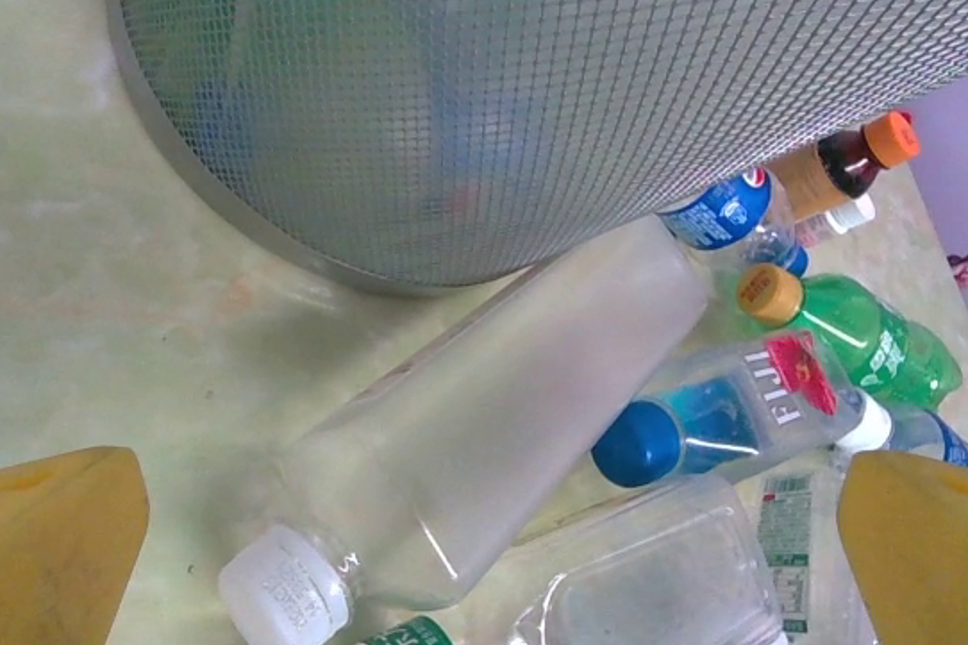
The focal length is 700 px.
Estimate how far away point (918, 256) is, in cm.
61.2
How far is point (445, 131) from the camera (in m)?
0.175
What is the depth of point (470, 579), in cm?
18.3
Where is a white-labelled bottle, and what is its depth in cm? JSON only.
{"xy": [413, 486], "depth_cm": 18.1}
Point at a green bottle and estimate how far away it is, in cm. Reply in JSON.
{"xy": [893, 358], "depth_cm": 37.6}
